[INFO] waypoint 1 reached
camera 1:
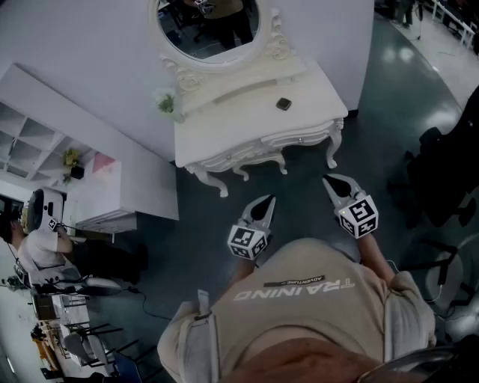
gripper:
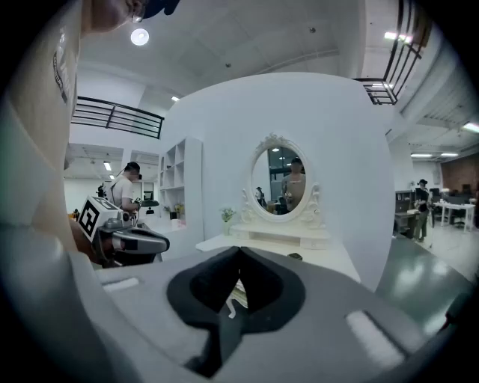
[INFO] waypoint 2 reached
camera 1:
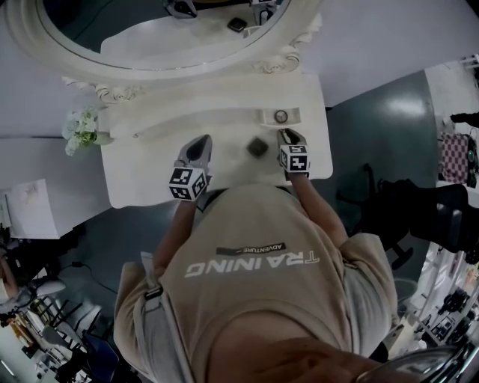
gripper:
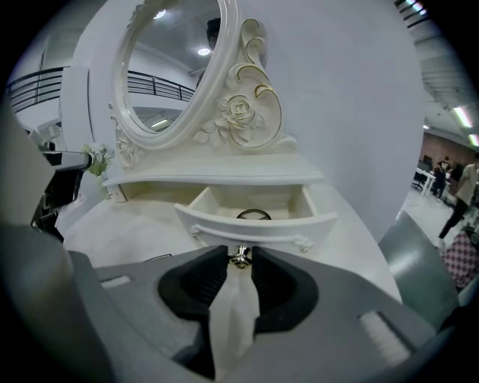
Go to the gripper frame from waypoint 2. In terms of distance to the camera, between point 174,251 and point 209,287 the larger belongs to point 174,251.
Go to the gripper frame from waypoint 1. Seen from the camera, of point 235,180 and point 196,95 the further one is point 196,95.
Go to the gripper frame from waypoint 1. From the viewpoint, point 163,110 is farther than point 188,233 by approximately 1.87 meters.
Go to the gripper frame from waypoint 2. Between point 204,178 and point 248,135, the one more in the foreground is point 204,178.
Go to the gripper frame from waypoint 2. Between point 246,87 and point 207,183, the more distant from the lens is point 246,87.
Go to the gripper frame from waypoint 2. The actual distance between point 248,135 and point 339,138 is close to 0.23 meters.
